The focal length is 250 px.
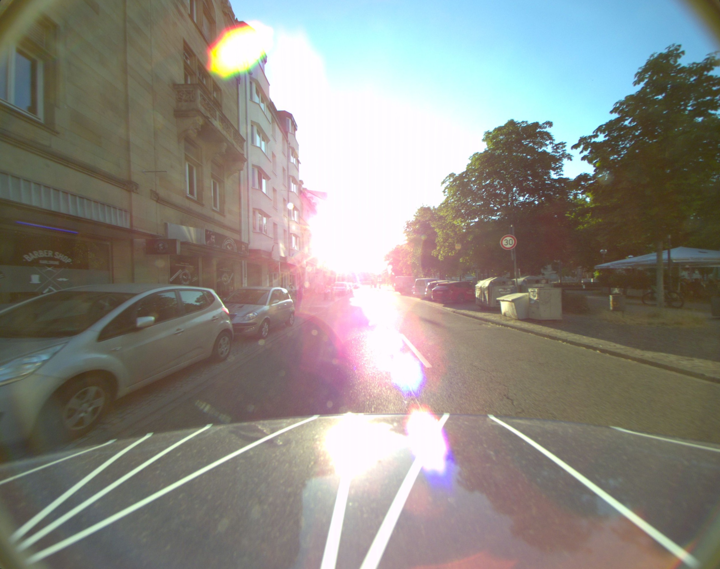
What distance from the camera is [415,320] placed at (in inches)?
423

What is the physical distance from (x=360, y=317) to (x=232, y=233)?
27.6ft

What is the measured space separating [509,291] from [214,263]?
13976 millimetres

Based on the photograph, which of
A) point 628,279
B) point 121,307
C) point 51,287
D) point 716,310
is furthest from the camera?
point 628,279

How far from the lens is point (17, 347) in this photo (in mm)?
2673

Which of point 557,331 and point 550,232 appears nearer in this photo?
point 557,331

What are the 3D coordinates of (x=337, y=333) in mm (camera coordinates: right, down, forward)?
(-821, 1594, 8704)

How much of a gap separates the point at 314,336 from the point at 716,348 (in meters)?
9.56

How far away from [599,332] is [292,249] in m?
21.9

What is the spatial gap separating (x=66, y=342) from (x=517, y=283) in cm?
1461

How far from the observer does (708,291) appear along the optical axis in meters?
14.0

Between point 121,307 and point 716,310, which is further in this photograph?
point 716,310

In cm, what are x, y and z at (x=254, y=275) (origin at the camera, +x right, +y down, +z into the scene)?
(-784, -85, 1854)

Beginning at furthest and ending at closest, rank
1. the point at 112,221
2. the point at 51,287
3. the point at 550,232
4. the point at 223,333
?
the point at 550,232, the point at 112,221, the point at 51,287, the point at 223,333

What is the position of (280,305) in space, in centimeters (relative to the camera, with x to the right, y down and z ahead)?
(-279, 64, 879)

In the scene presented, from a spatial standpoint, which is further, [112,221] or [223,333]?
[112,221]

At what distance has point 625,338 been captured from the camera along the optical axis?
252 inches

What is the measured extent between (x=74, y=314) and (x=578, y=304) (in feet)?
44.5

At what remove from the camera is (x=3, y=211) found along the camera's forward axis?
4345mm

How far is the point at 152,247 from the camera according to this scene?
797cm

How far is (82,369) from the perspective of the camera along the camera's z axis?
8.91 ft

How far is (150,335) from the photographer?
3.63 m

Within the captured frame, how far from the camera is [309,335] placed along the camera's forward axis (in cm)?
851
